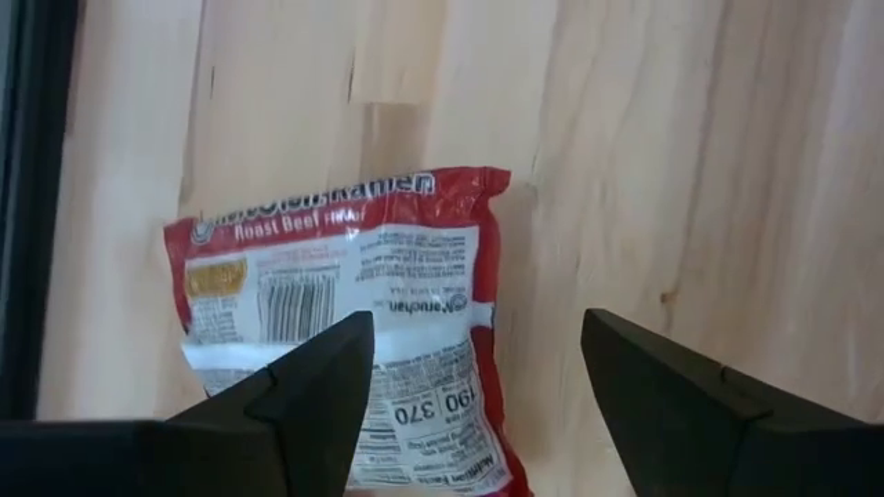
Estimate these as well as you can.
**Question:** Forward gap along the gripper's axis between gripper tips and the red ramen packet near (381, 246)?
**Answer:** About 4.4 centimeters, forward only.

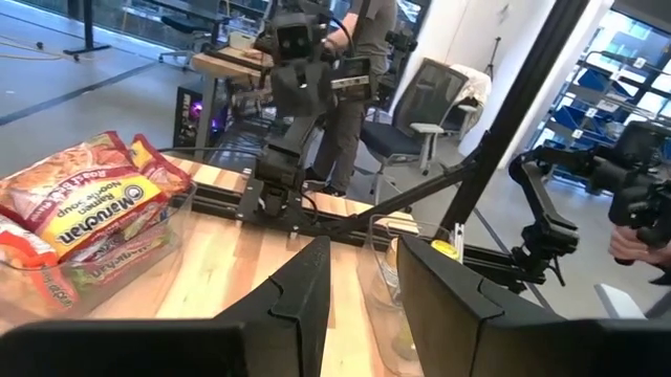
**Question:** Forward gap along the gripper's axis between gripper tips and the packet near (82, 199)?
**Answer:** About 25.4 centimeters, forward only.

